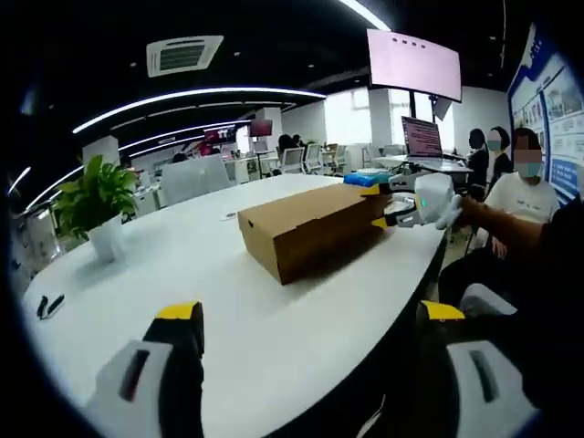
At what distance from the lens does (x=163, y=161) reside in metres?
4.260

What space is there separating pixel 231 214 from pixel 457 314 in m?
0.678

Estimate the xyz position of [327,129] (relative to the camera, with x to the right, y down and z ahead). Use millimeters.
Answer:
(639, -2841, 5436)

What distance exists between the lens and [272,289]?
0.289 m

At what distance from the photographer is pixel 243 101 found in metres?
4.619

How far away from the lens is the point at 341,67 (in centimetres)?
314.7

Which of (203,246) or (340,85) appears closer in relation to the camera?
(203,246)

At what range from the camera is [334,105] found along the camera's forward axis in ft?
16.407

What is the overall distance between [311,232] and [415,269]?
19.7cm

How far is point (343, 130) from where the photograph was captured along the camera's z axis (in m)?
5.103

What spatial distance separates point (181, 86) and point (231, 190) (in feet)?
11.177

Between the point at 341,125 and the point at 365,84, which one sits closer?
the point at 365,84

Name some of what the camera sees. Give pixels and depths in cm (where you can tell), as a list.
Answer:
- laptop (420, 137): 86.3 cm
- white table (210, 301): 26.2 cm
- potted plant (96, 196)
- brown cardboard shoe box (306, 228): 30.4 cm

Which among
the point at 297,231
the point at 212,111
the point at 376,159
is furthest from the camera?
the point at 212,111

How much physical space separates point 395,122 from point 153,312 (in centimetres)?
520.2

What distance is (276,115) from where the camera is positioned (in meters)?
5.776

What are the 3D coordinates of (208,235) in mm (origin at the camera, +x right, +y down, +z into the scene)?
(-277, 41, 496)

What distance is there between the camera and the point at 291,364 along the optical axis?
0.167 metres
